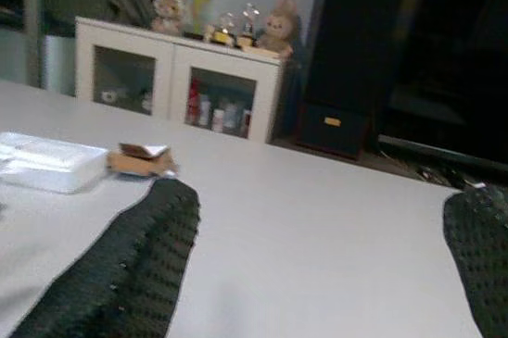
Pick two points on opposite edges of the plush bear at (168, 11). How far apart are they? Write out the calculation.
Real size ≈ 11.0 cm
Endpoints: (155, 10), (184, 13)
Size in the image = √((184 - 155)² + (13 - 10)²) = 29 px
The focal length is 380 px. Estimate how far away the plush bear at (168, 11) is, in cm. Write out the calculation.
Distance from the camera = focal length × real size / size in the image = 380 × 11.0 / 29 = 144.1 cm
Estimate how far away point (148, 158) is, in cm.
57.3
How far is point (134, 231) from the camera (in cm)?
7.1
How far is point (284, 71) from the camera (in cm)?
124.7
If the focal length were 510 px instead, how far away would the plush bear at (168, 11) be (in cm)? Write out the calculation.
Distance from the camera = focal length × real size / size in the image = 510 × 11.0 / 29 = 193.4 cm
